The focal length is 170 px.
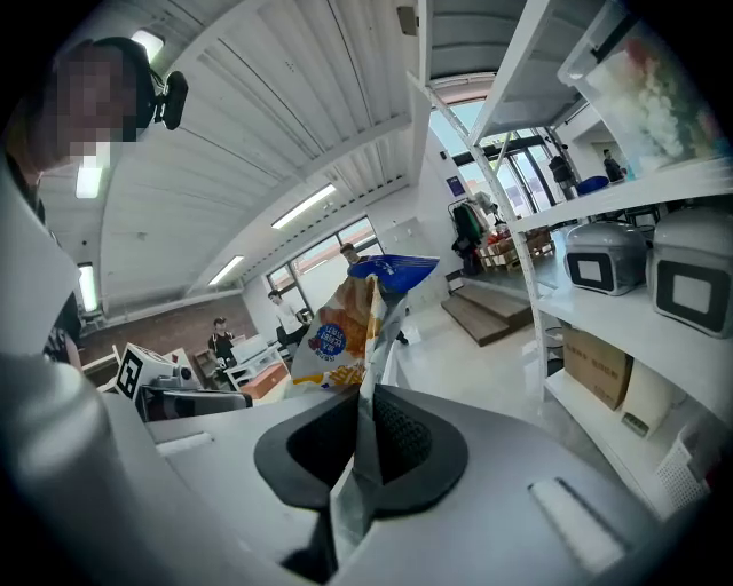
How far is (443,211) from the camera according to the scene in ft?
11.225

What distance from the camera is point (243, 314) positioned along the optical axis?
4633 millimetres

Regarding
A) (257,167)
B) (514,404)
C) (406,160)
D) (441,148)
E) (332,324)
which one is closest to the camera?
(332,324)

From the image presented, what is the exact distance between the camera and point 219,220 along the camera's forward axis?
203.0 cm

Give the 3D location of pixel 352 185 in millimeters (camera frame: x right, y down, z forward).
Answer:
(-271, -2234, 3057)

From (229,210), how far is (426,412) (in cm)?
309.4

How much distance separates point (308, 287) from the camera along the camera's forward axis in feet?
15.469

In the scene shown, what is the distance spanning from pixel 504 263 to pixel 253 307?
19.886 ft

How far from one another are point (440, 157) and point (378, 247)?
2671 mm

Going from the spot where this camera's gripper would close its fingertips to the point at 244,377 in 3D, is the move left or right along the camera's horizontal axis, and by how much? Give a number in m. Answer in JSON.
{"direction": "left", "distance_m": 1.792}

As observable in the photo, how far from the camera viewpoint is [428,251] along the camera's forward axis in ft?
10.837

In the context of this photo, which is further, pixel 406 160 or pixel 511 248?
pixel 406 160

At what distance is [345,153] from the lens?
1871 millimetres

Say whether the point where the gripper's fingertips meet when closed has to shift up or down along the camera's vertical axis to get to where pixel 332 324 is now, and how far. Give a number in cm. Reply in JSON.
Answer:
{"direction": "up", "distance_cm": 3.4}

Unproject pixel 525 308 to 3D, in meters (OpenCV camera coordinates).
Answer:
(1.545, 0.088, 1.338)

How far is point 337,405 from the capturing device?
8.6 cm

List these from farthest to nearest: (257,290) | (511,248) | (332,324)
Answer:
(257,290)
(511,248)
(332,324)

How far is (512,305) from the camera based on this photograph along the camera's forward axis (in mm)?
1528

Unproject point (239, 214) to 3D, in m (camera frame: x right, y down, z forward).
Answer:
(-1.970, -1.329, 2.209)

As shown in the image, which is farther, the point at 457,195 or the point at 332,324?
the point at 457,195

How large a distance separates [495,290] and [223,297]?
6.204m

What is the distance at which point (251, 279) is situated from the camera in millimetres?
4526

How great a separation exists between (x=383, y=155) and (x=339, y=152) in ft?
3.256

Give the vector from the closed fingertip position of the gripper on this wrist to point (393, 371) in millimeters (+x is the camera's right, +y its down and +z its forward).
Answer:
(106, 207, 488)

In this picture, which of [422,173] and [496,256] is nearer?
[496,256]

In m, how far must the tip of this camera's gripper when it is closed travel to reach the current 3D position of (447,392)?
1.473

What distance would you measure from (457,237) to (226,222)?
4300 millimetres
